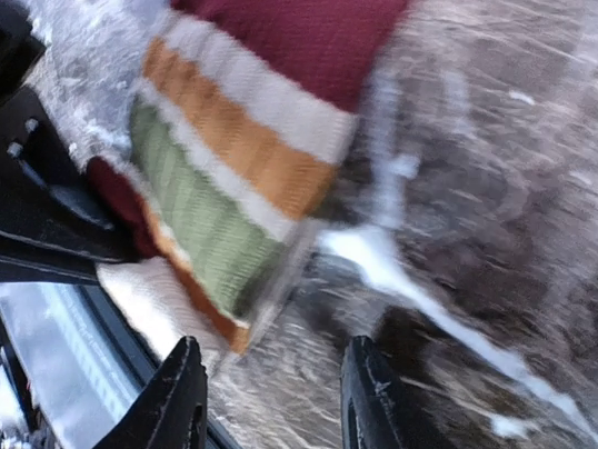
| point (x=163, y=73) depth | 4 in |
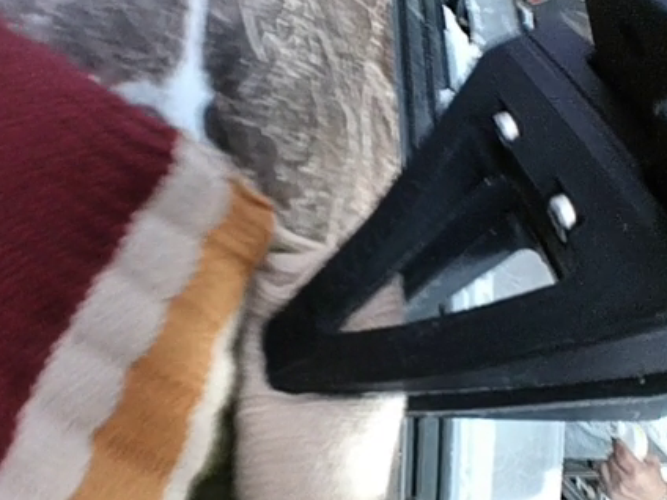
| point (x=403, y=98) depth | 9 in |
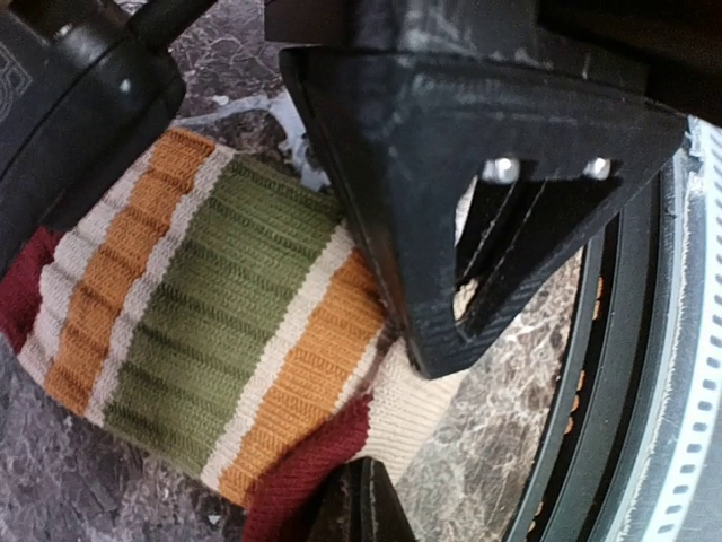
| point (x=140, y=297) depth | 3 in |
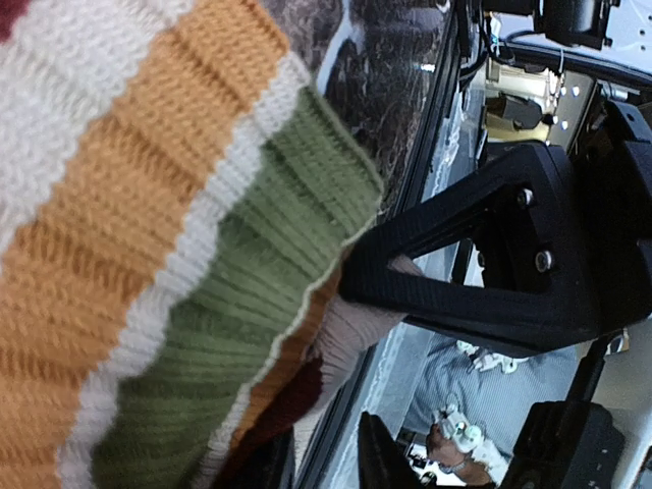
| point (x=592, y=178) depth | 3 in |
